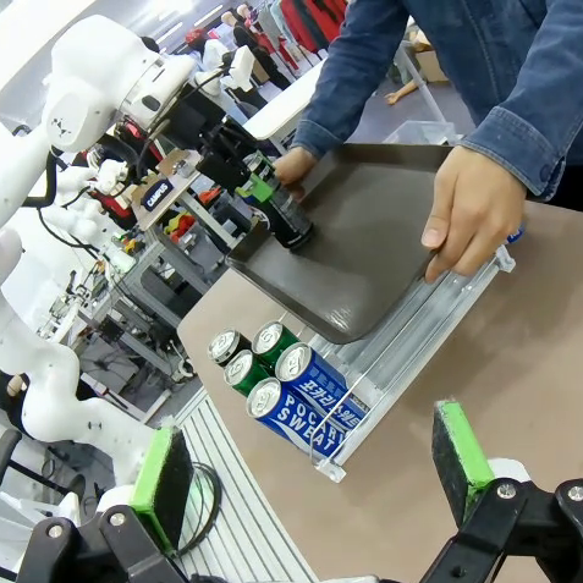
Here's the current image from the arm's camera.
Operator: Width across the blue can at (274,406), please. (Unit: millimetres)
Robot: around 50 mm
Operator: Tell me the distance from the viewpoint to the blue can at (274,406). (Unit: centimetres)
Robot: around 48.0 cm
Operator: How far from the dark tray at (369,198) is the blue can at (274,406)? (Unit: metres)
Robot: around 0.316 m
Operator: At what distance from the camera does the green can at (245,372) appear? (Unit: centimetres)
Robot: around 54.6 cm
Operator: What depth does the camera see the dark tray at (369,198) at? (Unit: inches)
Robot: around 24.2 in
